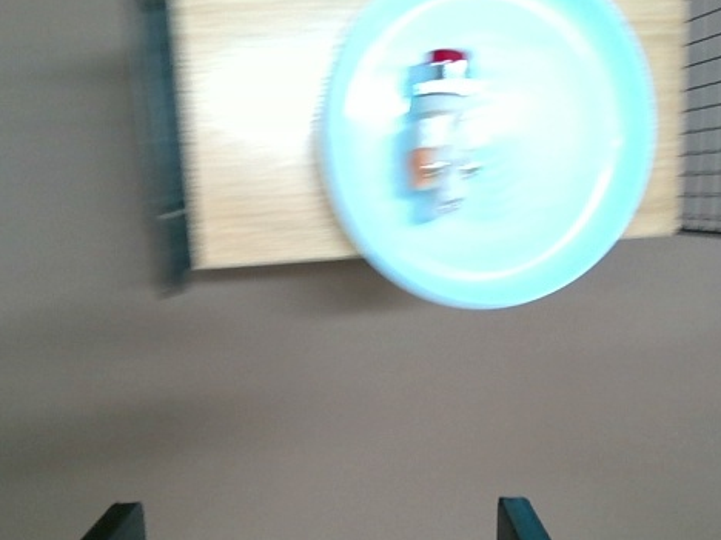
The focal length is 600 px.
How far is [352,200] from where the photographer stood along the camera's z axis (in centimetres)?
30.1

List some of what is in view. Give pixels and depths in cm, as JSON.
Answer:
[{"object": "button", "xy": [439, 128], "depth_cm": 29.4}, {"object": "plate", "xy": [558, 111], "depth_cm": 33.5}]

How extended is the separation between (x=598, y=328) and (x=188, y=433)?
374mm

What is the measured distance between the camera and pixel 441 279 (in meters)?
0.324

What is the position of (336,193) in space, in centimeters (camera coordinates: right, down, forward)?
(-1.2, -3.8, 29.7)

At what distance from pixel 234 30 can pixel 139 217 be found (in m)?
0.203

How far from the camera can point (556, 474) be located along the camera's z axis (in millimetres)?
561

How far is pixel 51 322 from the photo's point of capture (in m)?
0.453

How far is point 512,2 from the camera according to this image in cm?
31.9

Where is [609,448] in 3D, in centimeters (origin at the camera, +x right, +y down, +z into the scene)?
(24.0, 17.3, 56.8)

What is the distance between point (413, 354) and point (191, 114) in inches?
11.51

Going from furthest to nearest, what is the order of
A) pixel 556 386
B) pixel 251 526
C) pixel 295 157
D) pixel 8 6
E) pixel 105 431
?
1. pixel 556 386
2. pixel 251 526
3. pixel 105 431
4. pixel 8 6
5. pixel 295 157

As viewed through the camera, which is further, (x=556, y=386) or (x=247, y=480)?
(x=556, y=386)

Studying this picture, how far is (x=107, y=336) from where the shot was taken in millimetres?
462

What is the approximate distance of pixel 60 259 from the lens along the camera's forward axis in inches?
17.61

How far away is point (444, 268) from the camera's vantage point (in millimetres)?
325

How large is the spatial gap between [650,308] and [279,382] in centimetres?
34.9

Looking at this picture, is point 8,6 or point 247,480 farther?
point 247,480
